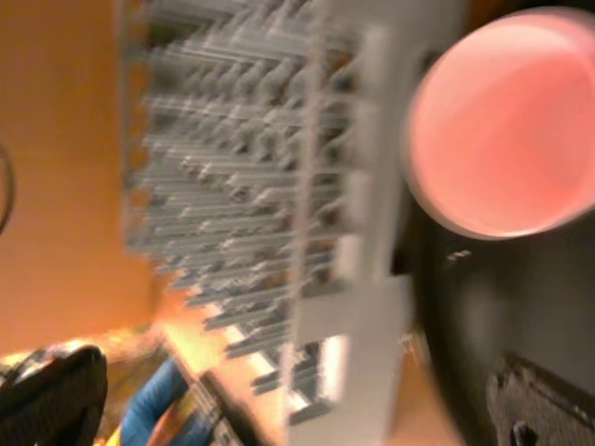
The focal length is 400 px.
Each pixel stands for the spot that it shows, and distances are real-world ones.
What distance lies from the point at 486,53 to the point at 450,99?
2.1 centimetres

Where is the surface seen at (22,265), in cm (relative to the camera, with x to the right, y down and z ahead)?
(-53.2, 8.3, 77.0)

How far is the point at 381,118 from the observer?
9.05 inches

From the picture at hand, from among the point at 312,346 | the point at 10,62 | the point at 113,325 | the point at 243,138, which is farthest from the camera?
the point at 113,325

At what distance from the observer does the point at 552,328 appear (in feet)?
0.706

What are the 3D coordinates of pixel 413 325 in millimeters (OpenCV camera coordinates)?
(87, 77, 302)

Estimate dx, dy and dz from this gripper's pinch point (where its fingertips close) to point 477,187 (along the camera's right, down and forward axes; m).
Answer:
(0.071, -0.048, 0.062)

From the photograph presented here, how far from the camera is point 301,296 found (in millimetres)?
241

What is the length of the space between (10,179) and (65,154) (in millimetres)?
103

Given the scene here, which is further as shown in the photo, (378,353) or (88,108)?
(88,108)

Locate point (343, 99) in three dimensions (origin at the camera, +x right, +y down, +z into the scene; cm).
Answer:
(2.6, -6.8, 22.1)

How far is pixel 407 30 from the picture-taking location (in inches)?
8.74

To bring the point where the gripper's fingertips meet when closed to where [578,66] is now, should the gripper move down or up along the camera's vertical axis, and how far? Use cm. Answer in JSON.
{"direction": "up", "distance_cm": 8.4}

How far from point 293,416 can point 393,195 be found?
6.36 inches

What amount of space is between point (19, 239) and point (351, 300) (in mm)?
754

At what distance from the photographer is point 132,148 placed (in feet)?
1.994

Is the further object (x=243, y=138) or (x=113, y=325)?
(x=113, y=325)

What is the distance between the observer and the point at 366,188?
241mm

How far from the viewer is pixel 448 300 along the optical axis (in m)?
0.266

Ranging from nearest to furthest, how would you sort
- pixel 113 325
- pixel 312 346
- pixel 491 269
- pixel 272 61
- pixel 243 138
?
pixel 491 269, pixel 312 346, pixel 272 61, pixel 243 138, pixel 113 325

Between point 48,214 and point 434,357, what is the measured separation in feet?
2.551

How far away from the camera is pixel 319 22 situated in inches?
7.86

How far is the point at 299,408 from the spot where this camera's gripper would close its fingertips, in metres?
0.200

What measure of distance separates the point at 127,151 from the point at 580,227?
580 millimetres

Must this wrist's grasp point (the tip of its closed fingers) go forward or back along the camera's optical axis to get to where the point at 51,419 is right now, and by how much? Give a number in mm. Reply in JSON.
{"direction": "back", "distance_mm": 21}

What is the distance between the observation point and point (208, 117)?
0.535m

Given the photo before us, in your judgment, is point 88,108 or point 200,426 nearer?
point 200,426
